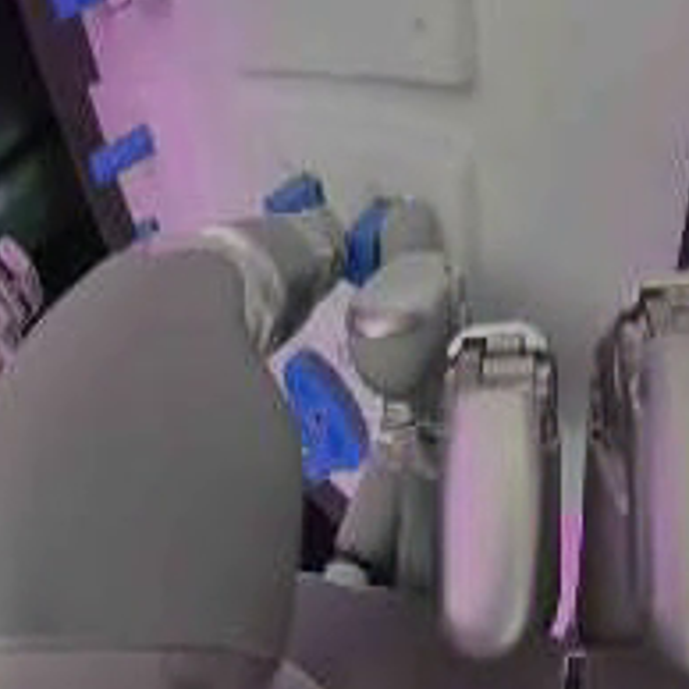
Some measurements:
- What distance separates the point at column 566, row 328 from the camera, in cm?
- It's about 12.1 centimeters away.
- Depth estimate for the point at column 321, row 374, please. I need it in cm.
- It's about 23.5 centimeters away.
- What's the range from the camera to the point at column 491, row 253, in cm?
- About 12.8 centimeters.
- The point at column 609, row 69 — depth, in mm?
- I'd say 82 millimeters.
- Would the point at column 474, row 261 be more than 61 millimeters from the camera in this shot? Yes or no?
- yes
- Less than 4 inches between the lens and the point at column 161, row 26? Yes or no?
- no
